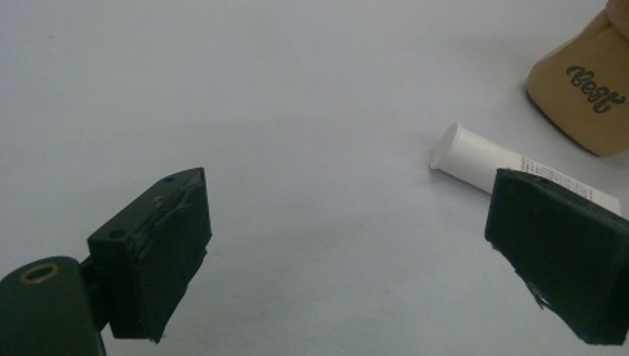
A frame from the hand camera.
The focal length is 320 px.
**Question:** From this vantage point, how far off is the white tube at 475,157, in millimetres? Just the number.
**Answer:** 157

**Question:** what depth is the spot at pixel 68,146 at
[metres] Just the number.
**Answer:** 0.149

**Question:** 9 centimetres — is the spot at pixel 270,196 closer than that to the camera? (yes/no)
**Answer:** No.

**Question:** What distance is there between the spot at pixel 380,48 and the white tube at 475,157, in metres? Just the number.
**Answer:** 0.114

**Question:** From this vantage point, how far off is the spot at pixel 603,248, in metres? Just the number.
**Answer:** 0.061

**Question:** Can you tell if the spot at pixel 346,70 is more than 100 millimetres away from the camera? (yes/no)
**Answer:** Yes.

